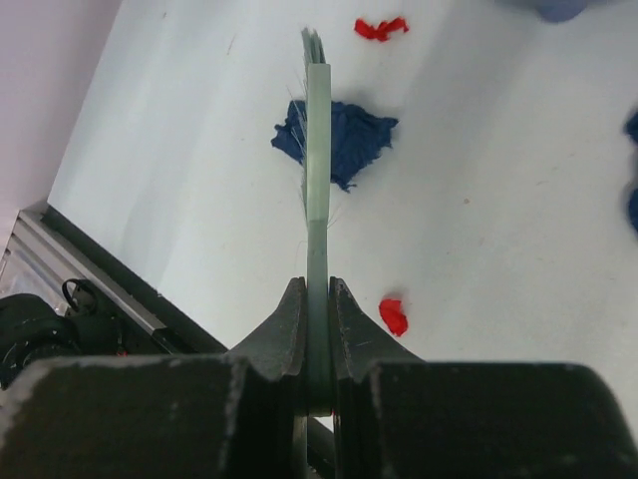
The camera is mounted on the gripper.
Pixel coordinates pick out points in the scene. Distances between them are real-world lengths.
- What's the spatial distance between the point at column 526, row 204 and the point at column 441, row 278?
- Approx. 0.092 metres
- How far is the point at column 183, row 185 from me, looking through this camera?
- Approx. 0.483 metres
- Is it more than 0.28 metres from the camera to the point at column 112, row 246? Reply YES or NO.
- YES
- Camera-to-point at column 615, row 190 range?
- Approx. 0.286 metres
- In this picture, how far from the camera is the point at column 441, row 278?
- Approx. 0.338 metres
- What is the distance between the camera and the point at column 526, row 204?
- Approx. 0.312 metres
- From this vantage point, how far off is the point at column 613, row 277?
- Approx. 0.283 metres
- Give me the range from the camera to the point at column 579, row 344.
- Approx. 0.289 metres
